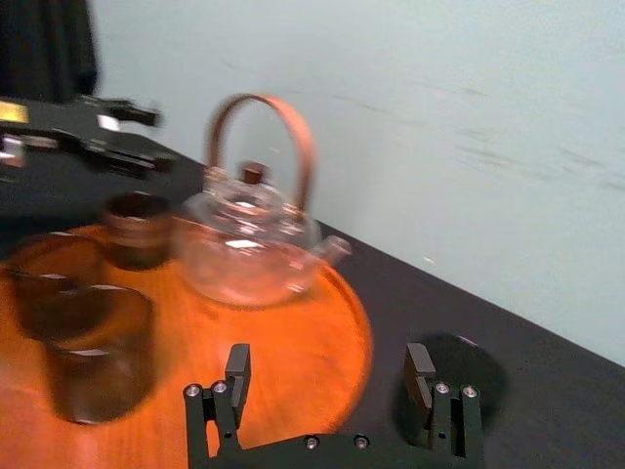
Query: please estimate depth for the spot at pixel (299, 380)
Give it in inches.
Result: about 11.9 inches
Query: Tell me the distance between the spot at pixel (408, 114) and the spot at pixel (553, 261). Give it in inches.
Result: about 9.5 inches
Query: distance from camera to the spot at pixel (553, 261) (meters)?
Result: about 0.426 meters
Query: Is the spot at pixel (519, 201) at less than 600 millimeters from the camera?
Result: yep
